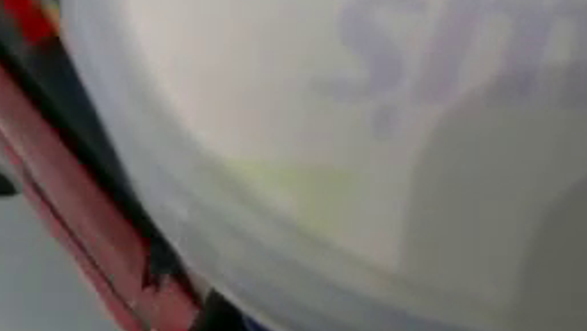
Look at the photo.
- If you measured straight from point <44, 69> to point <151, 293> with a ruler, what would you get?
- Straight line: 6.1 inches.
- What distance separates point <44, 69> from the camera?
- Maybe 17.2 inches.
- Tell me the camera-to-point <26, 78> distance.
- Close to 17.3 inches.
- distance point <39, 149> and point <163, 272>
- approx 4.3 inches
